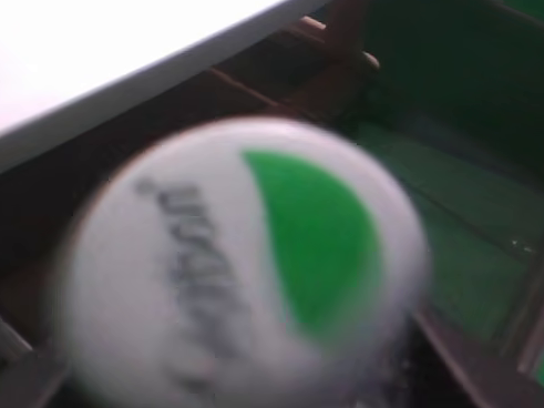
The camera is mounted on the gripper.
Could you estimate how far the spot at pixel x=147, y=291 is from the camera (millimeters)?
The camera is 71 mm from the spot at pixel x=147, y=291.

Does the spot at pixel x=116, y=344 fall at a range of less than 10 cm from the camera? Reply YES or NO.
YES

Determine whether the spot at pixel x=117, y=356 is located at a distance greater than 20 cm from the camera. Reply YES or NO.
NO

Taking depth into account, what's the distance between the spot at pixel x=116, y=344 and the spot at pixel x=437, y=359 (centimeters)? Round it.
They're about 5 cm apart.

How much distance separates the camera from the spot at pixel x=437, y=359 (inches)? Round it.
About 3 in.

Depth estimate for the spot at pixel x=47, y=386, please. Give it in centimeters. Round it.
Somewhere near 8 cm.

